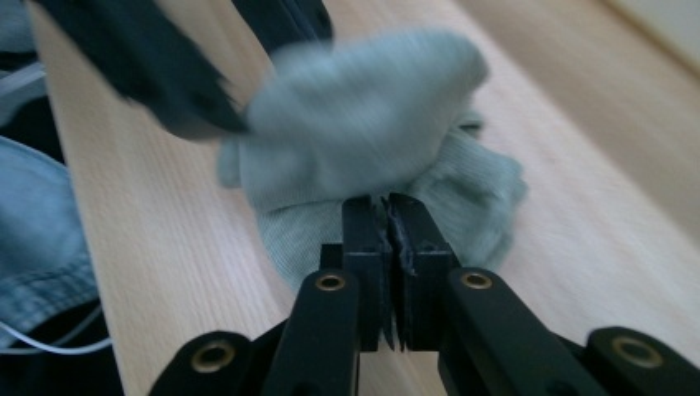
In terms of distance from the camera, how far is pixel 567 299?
0.352 ft

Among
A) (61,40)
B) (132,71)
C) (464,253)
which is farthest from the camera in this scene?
(61,40)

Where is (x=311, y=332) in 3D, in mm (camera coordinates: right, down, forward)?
(-5, 18, 47)

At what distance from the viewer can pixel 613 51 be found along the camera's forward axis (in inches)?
5.28

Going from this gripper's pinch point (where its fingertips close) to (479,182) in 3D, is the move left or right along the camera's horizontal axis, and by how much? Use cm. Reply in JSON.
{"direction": "right", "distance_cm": 2.6}

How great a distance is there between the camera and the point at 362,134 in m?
0.08

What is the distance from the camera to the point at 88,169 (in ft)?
0.47

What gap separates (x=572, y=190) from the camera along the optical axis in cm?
11.8

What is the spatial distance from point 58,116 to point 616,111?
223mm

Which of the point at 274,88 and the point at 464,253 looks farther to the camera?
the point at 464,253

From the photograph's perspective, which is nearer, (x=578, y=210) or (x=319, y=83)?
(x=319, y=83)

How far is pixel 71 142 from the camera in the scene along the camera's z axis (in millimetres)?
149

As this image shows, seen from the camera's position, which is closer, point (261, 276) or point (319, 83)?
point (319, 83)

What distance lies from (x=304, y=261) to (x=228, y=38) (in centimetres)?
11.3

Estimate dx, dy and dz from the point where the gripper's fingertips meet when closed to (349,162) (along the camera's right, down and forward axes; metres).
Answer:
(-0.009, -0.015, -0.029)

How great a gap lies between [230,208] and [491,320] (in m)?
0.10

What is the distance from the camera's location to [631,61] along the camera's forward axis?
0.433 feet

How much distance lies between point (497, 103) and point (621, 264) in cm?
6.7

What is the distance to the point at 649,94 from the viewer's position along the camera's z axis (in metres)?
0.13

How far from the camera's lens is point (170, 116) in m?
0.07

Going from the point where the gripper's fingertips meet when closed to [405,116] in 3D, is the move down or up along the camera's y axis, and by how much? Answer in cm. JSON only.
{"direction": "up", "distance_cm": 2.4}

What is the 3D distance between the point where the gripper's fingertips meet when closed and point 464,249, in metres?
0.03

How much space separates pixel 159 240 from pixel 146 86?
75 mm

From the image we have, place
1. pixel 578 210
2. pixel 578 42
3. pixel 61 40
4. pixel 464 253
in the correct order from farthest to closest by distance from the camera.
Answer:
pixel 61 40
pixel 578 42
pixel 578 210
pixel 464 253

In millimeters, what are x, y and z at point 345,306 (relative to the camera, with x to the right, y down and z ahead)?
(-1, 16, 52)

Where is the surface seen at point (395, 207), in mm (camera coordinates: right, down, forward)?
(10, 2, 81)

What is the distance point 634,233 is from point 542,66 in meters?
0.07
